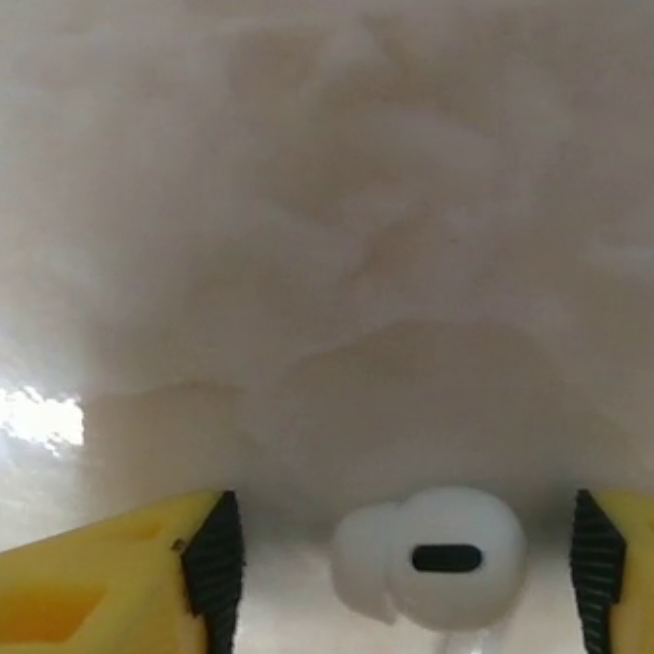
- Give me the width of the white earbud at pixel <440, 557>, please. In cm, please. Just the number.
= 1.4
